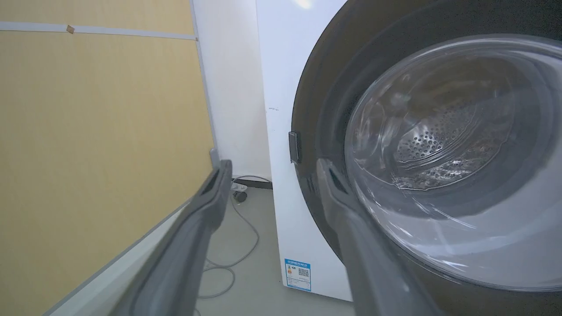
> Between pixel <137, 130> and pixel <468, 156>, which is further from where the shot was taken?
Pixel <137, 130>
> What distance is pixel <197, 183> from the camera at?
Approx. 41.6 inches
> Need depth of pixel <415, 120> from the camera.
Approx. 15.0 inches
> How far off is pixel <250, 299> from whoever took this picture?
Approx. 24.1 inches
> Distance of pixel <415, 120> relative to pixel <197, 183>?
Approx. 37.7 inches
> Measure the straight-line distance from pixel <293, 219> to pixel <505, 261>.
Approx. 15.9 inches
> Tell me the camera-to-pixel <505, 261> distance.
Approx. 14.3 inches
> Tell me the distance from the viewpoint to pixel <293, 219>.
Approx. 19.7 inches
